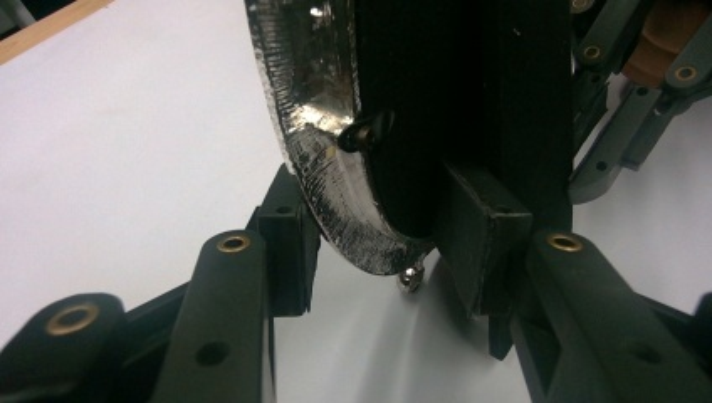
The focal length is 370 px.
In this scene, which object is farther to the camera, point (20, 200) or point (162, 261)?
point (20, 200)

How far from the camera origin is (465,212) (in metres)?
0.086

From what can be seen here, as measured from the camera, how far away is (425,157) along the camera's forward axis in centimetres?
9.7

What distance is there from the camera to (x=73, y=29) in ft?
1.075

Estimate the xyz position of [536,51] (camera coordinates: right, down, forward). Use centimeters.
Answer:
(5.1, -4.3, 10.2)

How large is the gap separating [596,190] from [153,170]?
0.210 m

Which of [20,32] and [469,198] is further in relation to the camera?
[20,32]

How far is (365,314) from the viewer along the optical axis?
0.142 metres

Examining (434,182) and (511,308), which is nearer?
(511,308)

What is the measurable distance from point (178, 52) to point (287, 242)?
0.894 feet

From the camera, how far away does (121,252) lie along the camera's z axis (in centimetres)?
16.7

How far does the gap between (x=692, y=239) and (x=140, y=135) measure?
28.9cm

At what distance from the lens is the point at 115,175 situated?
201 mm

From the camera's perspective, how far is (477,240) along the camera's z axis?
0.080 metres

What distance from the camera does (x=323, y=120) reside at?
0.076m

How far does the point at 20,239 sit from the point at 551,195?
235mm

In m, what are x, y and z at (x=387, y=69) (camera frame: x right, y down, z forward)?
(0.007, -0.029, 0.079)
